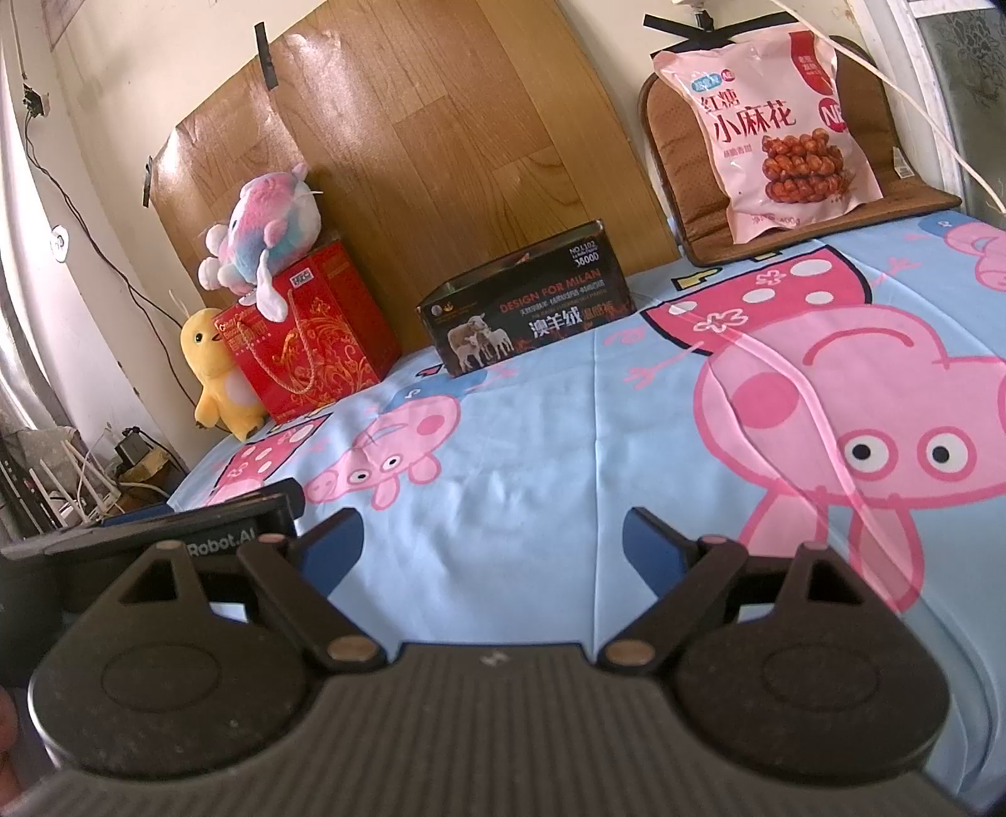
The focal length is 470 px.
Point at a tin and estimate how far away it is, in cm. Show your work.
Location: (529, 302)
Opposite edges: (430, 338), (619, 264)
Span in the image = √((619 − 430)² + (338 − 264)²) = 203 px
Physical span ≈ 19.6 cm
Depth = focal length × physical span / span in the image = 470 × 19.6 / 203 = 45.4 cm
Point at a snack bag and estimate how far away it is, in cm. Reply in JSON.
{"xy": [774, 126], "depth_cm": 35.4}
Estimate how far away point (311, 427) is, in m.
0.560
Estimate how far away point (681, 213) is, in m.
0.519
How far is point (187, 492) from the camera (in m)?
0.576
